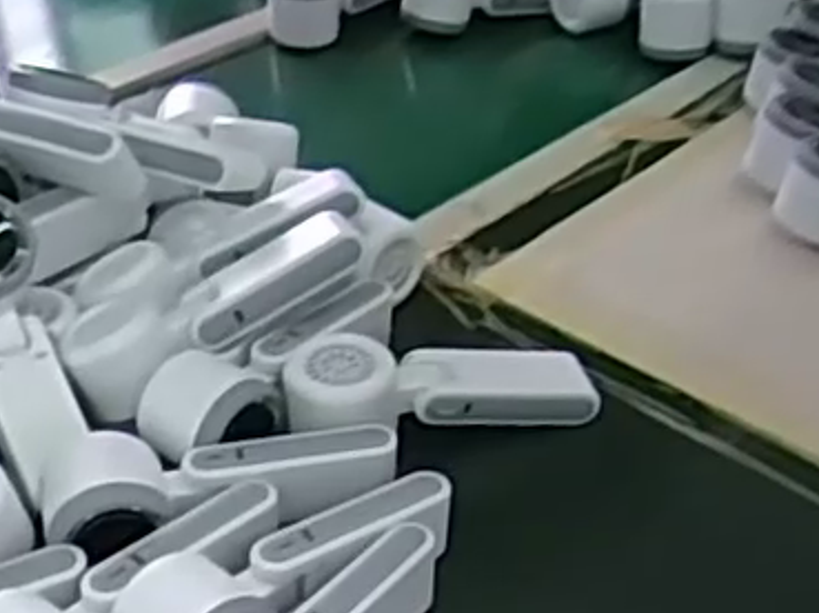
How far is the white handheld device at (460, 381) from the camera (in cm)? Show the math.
Edge pixels: (281, 385), (591, 379)
True size ~ 16.2 cm
Size in the image = sqrt((591 - 281)**2 + (385 - 379)**2) = 310 px
Focal length ~ 1330 px
Distance from the camera = focal length * true size / size in the image = 1330 * 16.2 / 310 = 69.5 cm
